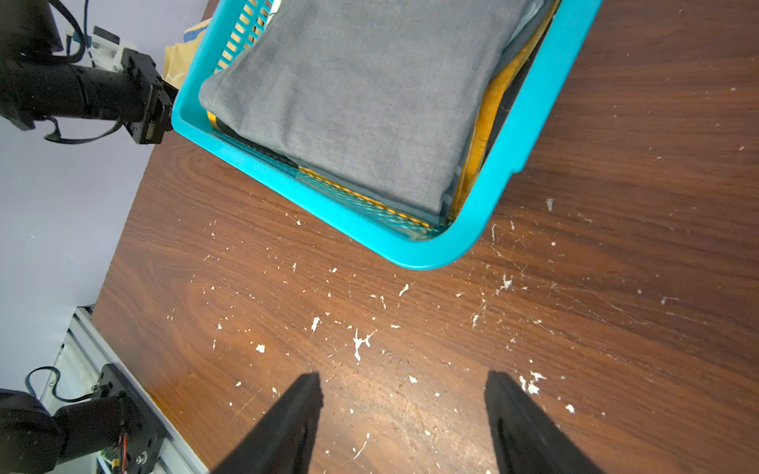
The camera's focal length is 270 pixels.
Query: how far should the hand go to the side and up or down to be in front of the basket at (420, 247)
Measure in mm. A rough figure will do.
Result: right 18 and up 23
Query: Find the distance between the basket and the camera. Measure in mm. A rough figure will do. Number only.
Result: 136
